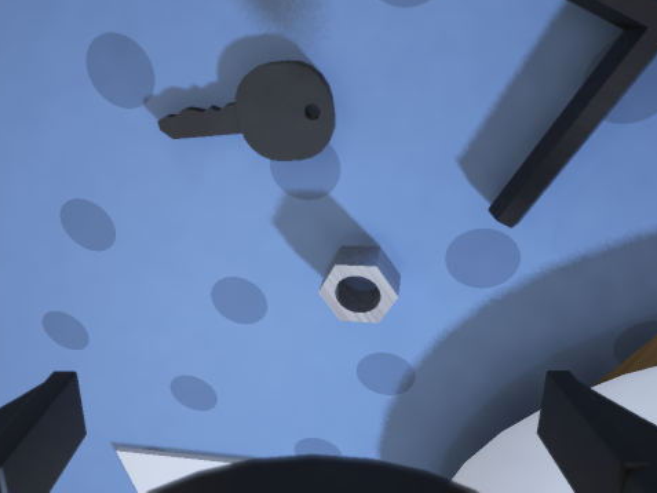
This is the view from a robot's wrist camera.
How far does point (645, 87) lie from the point of view of this shot? Report lengths in millimeters. Roughly is fine. Number only.
103
How far does the hex key at (602, 86) lie from the point of view of this shot? Report lengths in millimeters. Roughly is fine. Number only.
98
How far does the key at (267, 113) lie from the point of view of this shot? Report lengths in millimeters. Roughly is fine. Number only.
120
How far does the nut at (357, 299) lie from the point of view of this shot? Report lengths in millimeters. Roughly is fine. Number only.
142
How far does point (423, 265) lie from the point of view of this shot? Report lengths in millimeters. Roughly is fine. Number only.
137
How far does point (218, 430) lie from the point of view of this shot? Report lengths in millimeters. Roughly is fine. Number only.
196
In which lateral direction, left or right, does the nut at (357, 299) sit relative to the gripper?
right
Tell me whether the hex key at (602, 86) sits left of the fingers. Answer yes or no.
no
